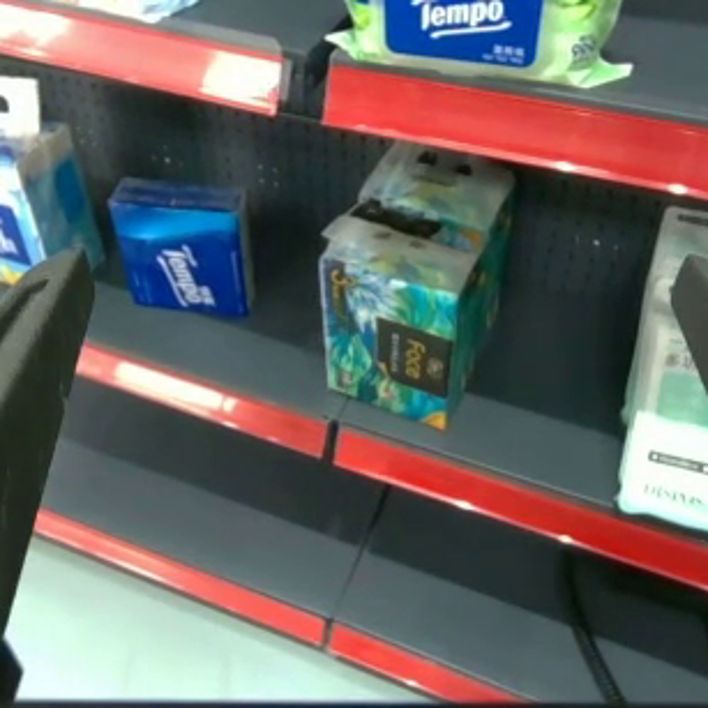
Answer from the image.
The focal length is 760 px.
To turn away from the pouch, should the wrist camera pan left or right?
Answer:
left
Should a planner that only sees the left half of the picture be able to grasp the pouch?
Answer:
no
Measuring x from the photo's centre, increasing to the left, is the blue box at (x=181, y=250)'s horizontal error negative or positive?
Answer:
positive
